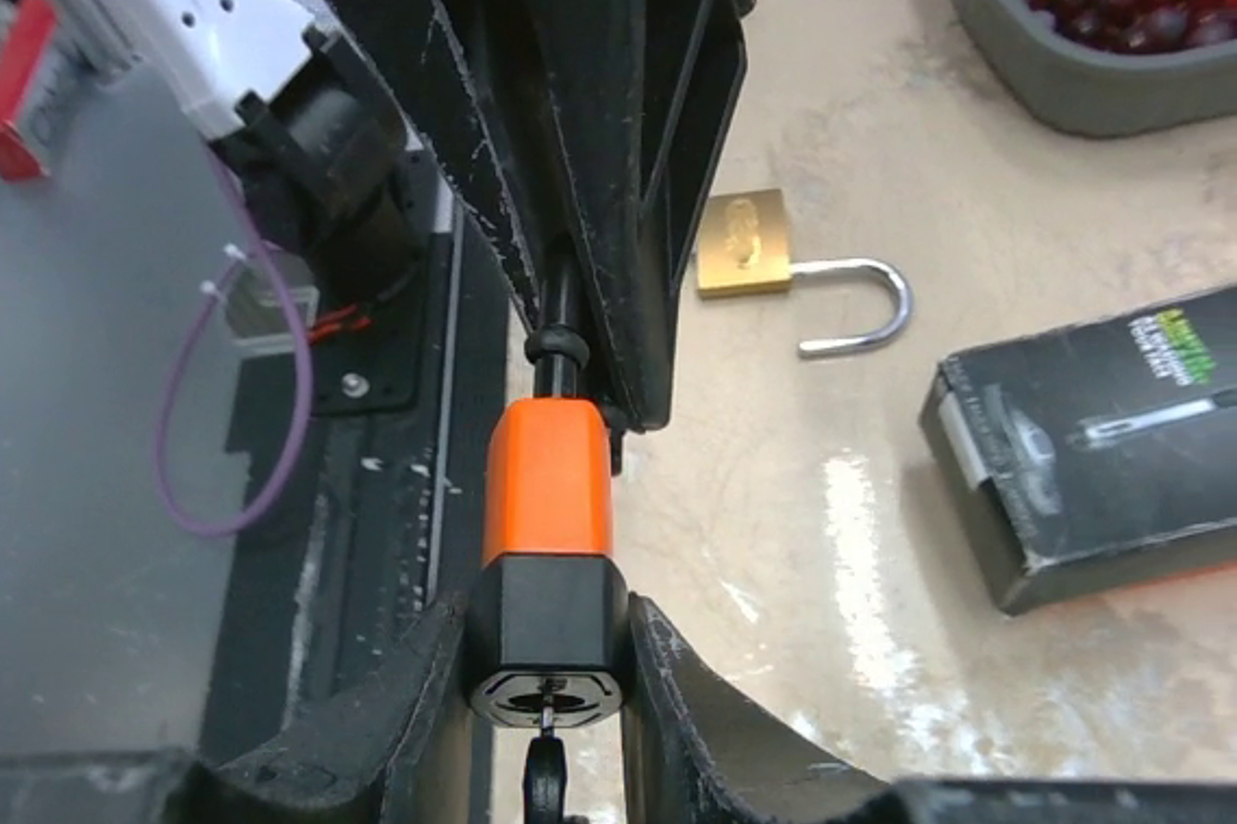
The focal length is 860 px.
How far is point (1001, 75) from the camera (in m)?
0.497
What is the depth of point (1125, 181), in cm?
45.6
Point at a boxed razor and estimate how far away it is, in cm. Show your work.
Position in the image: (1085, 438)
Endpoints: (1071, 327), (1132, 581)
Size in the image = √((1132 - 1071)² + (581 - 327)²) = 261 px
Real size ≈ 10.3 cm
Depth = focal length × real size / size in the image = 860 × 10.3 / 261 = 33.9 cm
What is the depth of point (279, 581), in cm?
45.1
